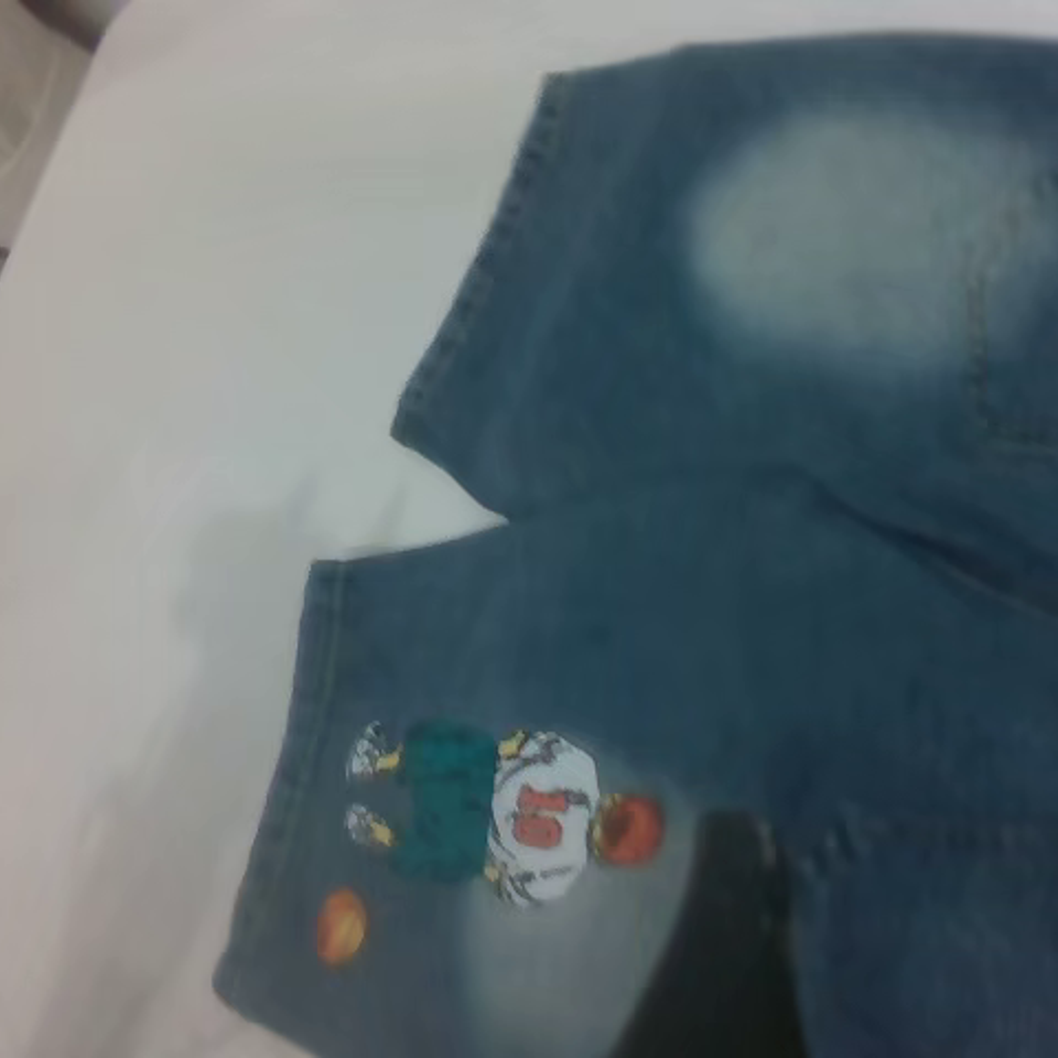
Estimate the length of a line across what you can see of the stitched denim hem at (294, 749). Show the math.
Real size ≈ 18.0 cm
Edges: (234, 1006), (338, 564)
Size in pixels = √((338 - 234)² + (1006 - 564)²) = 454 px
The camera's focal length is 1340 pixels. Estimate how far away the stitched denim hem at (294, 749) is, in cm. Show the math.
Distance = focal length · real size / size in pixels = 1340 · 18.0 / 454 = 53.1 cm
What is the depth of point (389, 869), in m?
0.508
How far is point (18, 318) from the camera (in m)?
0.824
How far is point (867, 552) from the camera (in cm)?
41.8
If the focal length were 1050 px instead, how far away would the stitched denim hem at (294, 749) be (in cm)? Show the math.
Distance = focal length · real size / size in pixels = 1050 · 18.0 / 454 = 41.6 cm
